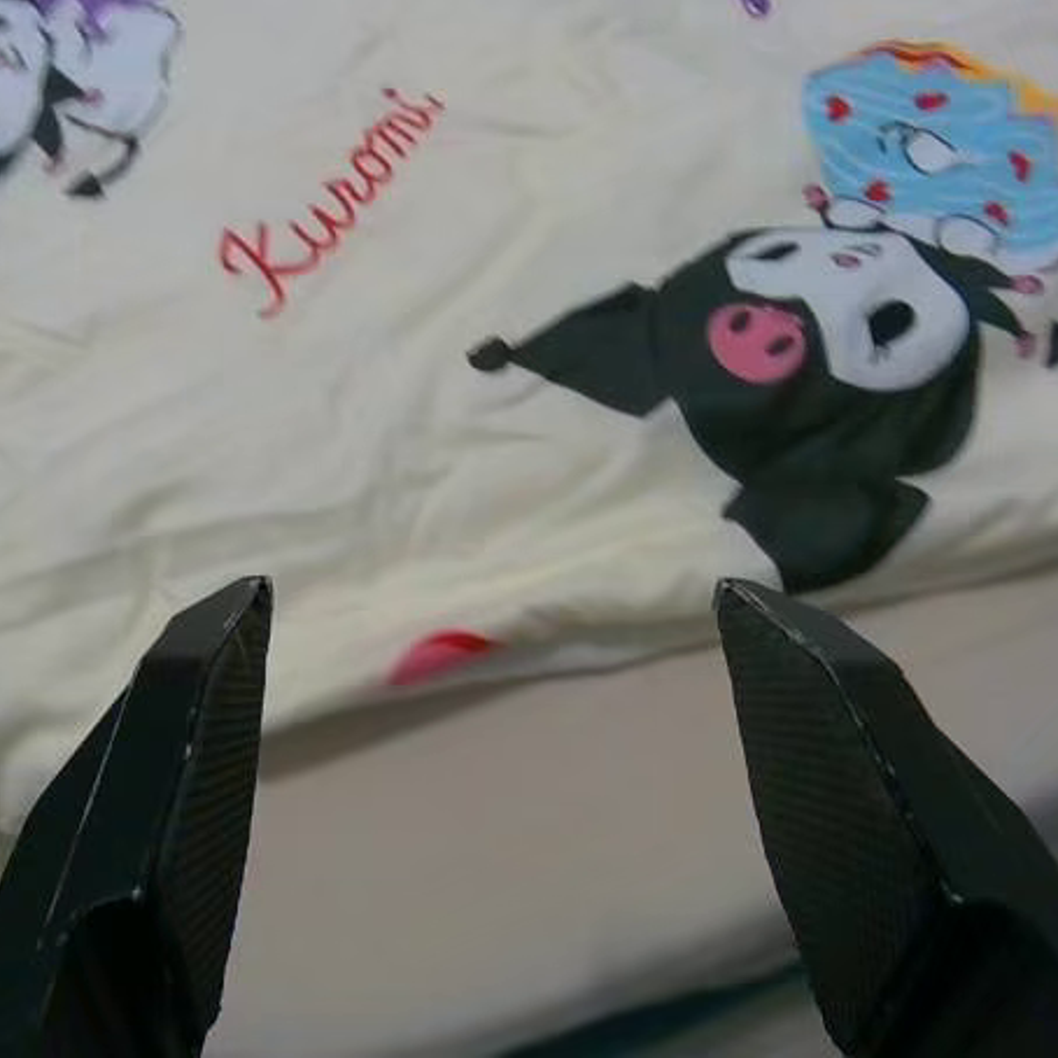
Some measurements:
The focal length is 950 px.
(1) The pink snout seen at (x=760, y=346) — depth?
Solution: about 15.5 in
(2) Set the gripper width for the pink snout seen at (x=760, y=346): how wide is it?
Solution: about 1.5 in
